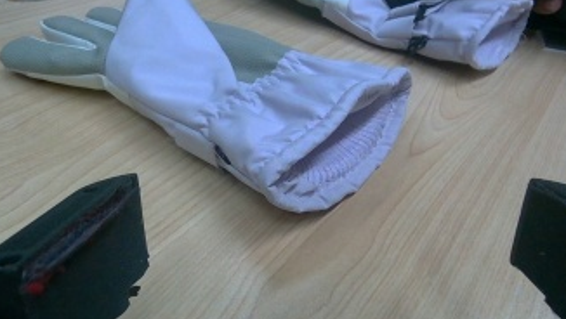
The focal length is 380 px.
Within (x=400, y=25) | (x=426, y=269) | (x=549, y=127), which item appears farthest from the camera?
(x=400, y=25)

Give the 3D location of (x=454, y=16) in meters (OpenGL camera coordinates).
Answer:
(0.120, 0.100, -0.264)

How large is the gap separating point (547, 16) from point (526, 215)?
0.297 metres

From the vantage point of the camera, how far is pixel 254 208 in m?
0.167

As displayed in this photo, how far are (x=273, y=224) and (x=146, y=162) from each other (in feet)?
0.246

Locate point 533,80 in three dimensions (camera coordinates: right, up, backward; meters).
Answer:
(0.179, 0.056, -0.266)

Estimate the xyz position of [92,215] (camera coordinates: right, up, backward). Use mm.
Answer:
(-35, -10, -69)

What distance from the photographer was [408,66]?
0.915 feet

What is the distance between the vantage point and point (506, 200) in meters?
0.174

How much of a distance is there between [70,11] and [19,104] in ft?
0.515

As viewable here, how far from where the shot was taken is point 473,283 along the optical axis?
0.139 metres

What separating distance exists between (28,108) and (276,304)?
19.1cm

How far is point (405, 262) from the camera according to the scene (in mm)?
146

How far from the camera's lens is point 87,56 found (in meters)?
0.215

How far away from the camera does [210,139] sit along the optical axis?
165 mm

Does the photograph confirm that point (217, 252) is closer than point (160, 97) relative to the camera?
Yes

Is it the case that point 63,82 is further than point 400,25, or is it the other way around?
point 400,25

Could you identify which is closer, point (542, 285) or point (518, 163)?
point (542, 285)

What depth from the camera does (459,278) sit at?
0.141 m

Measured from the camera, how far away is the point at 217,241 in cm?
15.3

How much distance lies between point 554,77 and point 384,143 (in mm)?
179

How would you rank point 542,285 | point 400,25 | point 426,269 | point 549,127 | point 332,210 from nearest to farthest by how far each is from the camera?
point 542,285, point 426,269, point 332,210, point 549,127, point 400,25

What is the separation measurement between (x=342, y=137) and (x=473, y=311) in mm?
85
